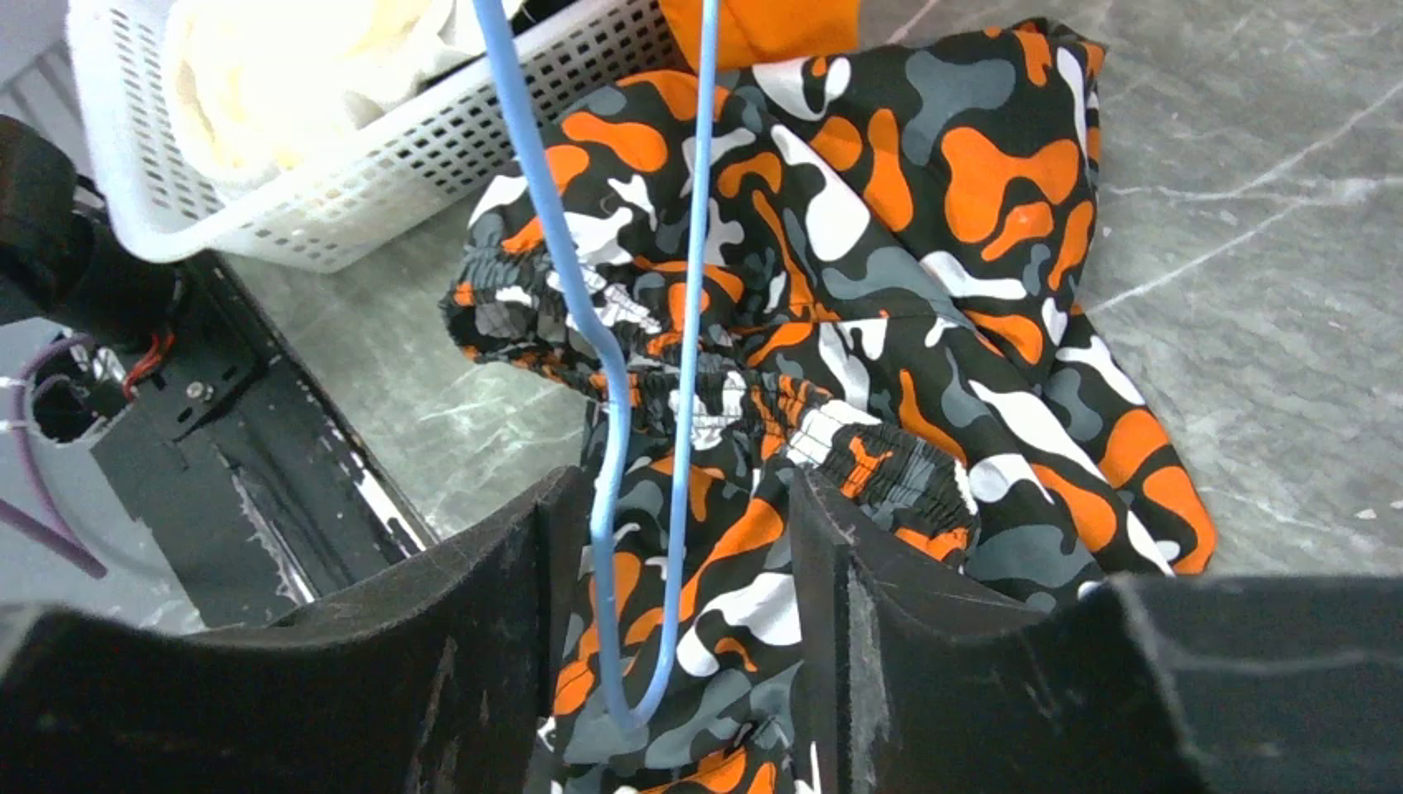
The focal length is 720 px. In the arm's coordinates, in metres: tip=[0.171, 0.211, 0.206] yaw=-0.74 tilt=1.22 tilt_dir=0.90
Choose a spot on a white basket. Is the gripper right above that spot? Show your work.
White basket: at (381, 164)
Going straight down, the gripper lands at: (757, 546)
Error right in the image ~ -0.189 m
Error up in the image ~ 0.195 m
Image right, in the arm's axes = (cos(yaw), sin(yaw)) = (cos(-0.74), sin(-0.74)) = (0.738, -0.674)
Image up, in the arm's axes = (-sin(yaw), cos(yaw)) = (0.674, 0.738)
Move = error right * image right + error up * image up = -0.189 * (0.738, -0.674) + 0.195 * (0.674, 0.738) = (-0.008, 0.271) m
Goal = tip + move = (0.171, 0.211) + (-0.008, 0.271) = (0.163, 0.482) m
Distance to move = sqrt((-0.008)**2 + 0.271**2) = 0.271 m
Lined up (within 0.02 m)? 0.271 >= 0.02, so no
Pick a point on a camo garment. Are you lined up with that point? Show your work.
Camo garment: at (927, 248)
Going straight down, the gripper lands at: (757, 546)
Error right in the image ~ 0.070 m
Error up in the image ~ 0.131 m
Image right, in the arm's axes = (cos(yaw), sin(yaw)) = (cos(-0.74), sin(-0.74)) = (0.738, -0.674)
Image up, in the arm's axes = (-sin(yaw), cos(yaw)) = (0.674, 0.738)
Move = error right * image right + error up * image up = 0.070 * (0.738, -0.674) + 0.131 * (0.674, 0.738) = (0.140, 0.049) m
Goal = tip + move = (0.171, 0.211) + (0.140, 0.049) = (0.311, 0.260) m
Distance to move = sqrt(0.140**2 + 0.049**2) = 0.148 m
Lined up (within 0.02 m)? 0.148 >= 0.02, so no
